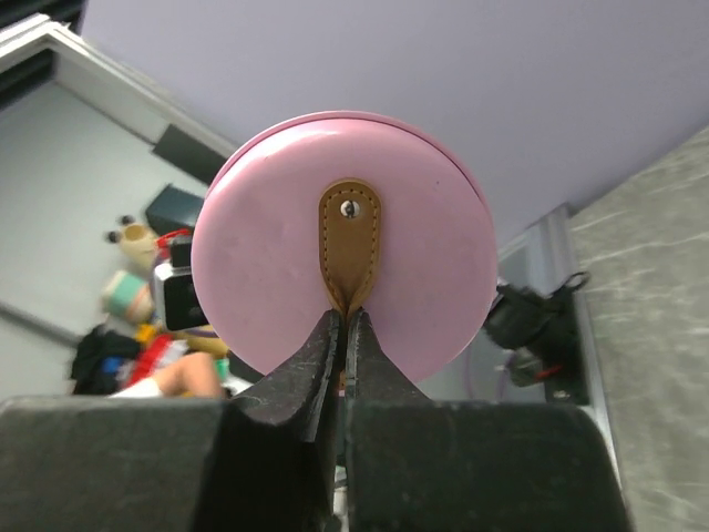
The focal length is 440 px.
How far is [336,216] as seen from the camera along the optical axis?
0.131 metres

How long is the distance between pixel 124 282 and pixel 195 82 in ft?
6.682

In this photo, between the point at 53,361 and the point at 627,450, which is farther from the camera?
the point at 53,361

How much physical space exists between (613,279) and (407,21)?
0.480 meters

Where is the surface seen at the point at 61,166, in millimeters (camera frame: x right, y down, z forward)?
(-1909, -614, 2735)

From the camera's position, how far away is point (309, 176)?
12.7 centimetres

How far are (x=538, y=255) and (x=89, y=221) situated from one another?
8.991ft

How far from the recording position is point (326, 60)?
691 mm

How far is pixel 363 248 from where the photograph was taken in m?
0.136

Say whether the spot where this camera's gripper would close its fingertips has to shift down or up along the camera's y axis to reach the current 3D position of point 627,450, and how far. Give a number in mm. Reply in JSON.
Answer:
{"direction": "down", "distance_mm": 193}

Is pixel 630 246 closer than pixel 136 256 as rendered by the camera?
Yes

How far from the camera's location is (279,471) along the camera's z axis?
2.05 inches

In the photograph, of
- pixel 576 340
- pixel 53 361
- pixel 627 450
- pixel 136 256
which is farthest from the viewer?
pixel 136 256

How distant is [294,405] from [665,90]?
2.534ft

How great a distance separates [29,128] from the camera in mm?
2757

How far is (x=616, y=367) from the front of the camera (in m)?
0.553

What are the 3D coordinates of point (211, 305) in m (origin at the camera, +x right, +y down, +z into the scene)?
(-0.051, 0.014, 0.145)

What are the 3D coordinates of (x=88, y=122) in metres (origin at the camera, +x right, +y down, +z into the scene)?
(-1.881, -0.967, 2.956)

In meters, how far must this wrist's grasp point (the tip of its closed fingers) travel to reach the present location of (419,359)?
0.033

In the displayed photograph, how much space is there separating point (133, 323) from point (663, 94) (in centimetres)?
259.5

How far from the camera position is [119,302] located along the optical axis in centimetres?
241.2

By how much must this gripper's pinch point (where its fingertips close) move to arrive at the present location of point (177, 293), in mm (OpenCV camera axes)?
(-117, 1, 137)

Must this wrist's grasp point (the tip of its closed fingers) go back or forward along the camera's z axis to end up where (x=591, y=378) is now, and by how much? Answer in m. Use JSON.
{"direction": "forward", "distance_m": 0.423}

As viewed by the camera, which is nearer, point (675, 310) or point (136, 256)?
point (675, 310)

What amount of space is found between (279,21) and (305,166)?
644mm

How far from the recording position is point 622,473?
18.97 inches

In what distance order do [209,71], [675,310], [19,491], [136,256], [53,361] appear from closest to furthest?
1. [19,491]
2. [675,310]
3. [209,71]
4. [53,361]
5. [136,256]
